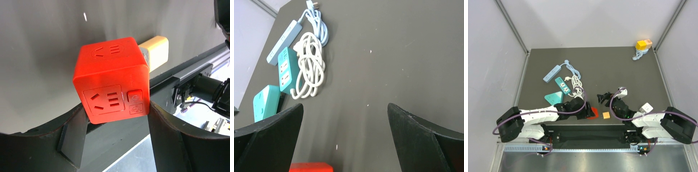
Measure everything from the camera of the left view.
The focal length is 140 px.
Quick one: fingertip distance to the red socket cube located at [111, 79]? About 5 cm
